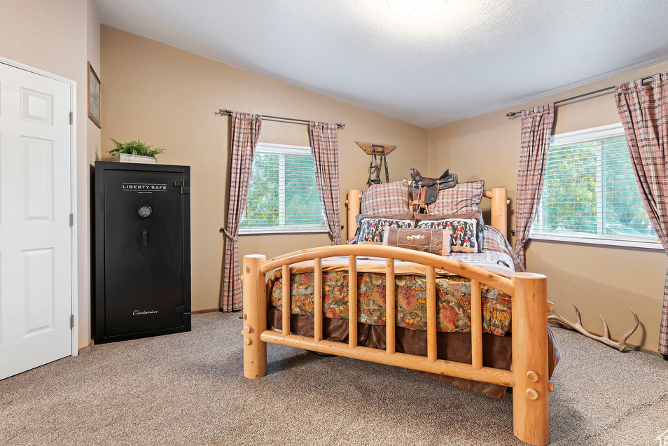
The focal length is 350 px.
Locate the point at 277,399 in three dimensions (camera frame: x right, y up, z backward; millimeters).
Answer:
(-302, -944, -1893)

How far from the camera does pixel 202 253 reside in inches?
139

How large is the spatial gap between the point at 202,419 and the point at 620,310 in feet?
10.3

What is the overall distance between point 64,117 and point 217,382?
206 centimetres

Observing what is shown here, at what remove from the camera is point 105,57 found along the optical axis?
10.1 ft

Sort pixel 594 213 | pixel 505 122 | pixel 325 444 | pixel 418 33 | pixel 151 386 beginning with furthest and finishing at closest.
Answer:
pixel 505 122 > pixel 594 213 > pixel 418 33 > pixel 151 386 > pixel 325 444

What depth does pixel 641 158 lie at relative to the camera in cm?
261

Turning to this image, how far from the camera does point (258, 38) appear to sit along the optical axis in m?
2.94

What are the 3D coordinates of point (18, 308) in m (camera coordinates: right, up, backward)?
(-1.97, -0.53, -2.18)

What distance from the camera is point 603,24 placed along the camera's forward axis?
2.18 meters

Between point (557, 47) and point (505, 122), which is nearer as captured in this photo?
point (557, 47)

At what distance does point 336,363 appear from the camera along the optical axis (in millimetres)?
2368

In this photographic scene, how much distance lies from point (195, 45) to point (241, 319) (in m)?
2.61

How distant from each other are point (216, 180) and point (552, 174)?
3273 millimetres

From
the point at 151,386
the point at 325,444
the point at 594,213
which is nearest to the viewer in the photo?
the point at 325,444

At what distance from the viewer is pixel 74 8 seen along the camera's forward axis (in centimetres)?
247

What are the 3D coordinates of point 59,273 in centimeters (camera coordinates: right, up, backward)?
(-189, -35, -240)

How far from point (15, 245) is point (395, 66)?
3.03m

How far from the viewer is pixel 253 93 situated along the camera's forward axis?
3.73m

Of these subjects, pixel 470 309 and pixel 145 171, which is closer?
pixel 470 309

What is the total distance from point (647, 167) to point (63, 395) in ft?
13.2

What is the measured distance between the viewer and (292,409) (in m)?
1.79
